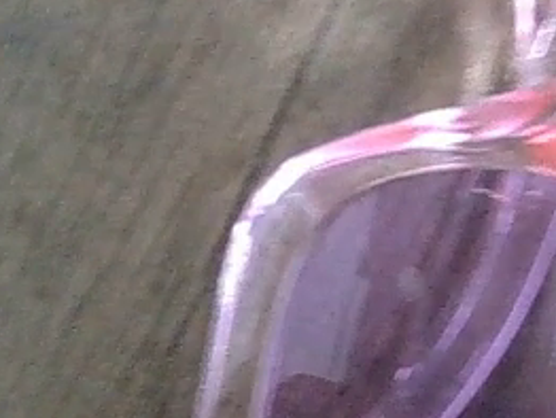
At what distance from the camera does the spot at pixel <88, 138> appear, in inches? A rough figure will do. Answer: 4 in.
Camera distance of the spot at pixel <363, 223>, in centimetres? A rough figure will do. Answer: 9 cm.
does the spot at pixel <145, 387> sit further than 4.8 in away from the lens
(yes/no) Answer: No.
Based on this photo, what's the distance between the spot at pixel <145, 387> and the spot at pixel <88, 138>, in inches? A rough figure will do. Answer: 1 in.
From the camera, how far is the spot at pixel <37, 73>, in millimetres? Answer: 95 mm.
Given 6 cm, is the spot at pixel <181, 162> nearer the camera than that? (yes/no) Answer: No.
